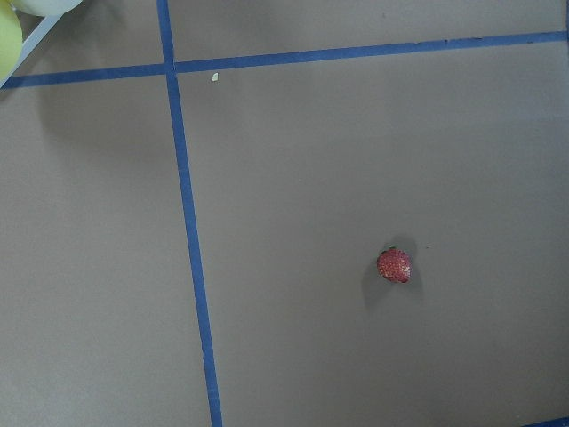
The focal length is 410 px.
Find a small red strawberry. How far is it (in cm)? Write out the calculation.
Location: (394, 262)
Endpoints: (393, 246), (393, 281)
Size in pixels = 281 - 246 = 35 px
Actual size: about 3.2 cm
Depth = focal length * actual size / size in pixels = 410 * 3.2 / 35 = 37.5 cm
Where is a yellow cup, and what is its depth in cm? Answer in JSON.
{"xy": [11, 28], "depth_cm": 27.8}
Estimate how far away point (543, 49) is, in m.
0.41
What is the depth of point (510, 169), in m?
0.41
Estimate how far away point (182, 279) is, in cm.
38.1
